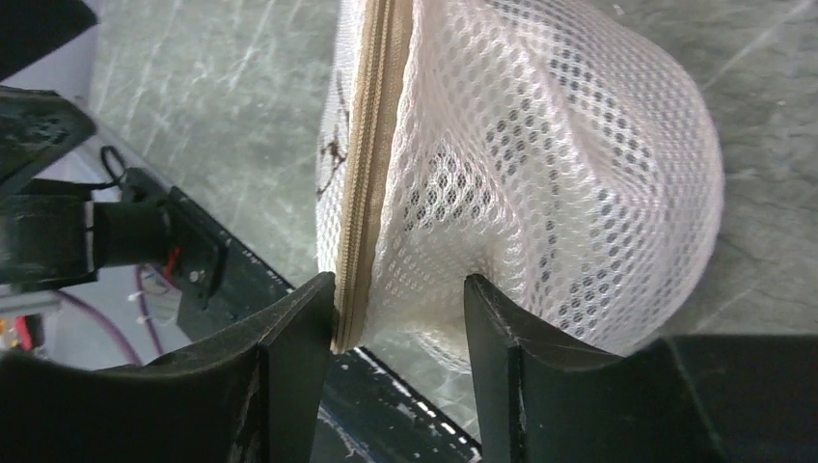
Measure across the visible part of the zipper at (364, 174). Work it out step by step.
Real span ≈ 1.2 cm
Edge pixels: (346, 173), (386, 177)
Span in the image = √((386 − 346)² + (177 − 173)²) = 40 px
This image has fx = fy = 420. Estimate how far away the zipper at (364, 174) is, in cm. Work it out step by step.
Depth = focal length × real span / span in the image = 420 × 1.2 / 40 = 12.6 cm
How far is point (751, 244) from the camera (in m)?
0.174
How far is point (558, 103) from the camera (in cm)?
13.4
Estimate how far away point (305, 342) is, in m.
0.103
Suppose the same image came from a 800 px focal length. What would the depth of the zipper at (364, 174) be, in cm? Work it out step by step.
Depth = focal length × real span / span in the image = 800 × 1.2 / 40 = 24.0 cm
